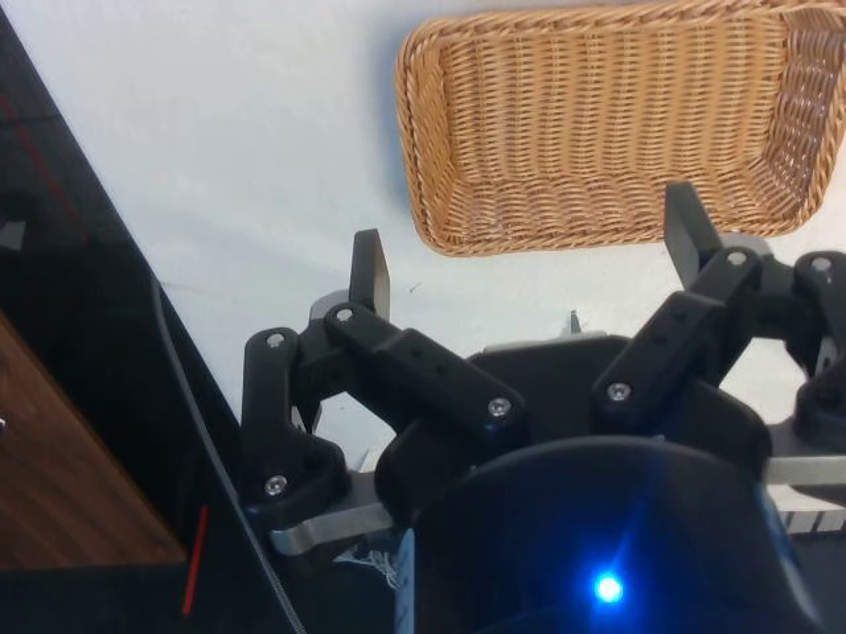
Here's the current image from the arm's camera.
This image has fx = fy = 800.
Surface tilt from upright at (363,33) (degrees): 90 degrees
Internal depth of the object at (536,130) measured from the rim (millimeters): 50 millimeters
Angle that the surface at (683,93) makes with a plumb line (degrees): 89 degrees
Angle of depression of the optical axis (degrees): 42 degrees
